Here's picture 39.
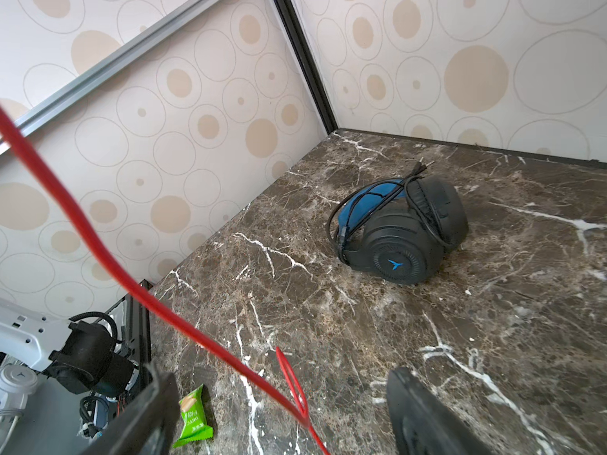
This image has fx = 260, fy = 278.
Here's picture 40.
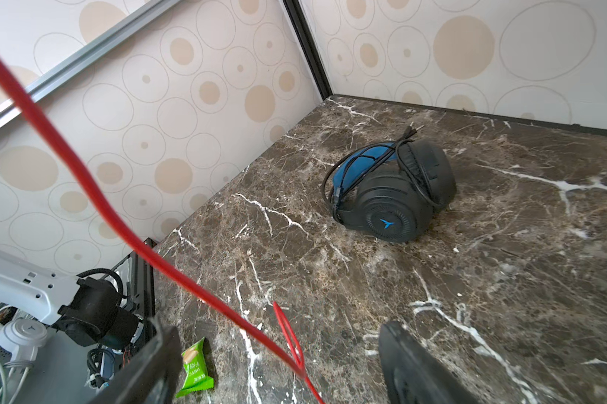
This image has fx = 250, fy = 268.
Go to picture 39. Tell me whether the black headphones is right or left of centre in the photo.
Right.

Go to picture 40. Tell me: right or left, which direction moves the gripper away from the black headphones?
Left.

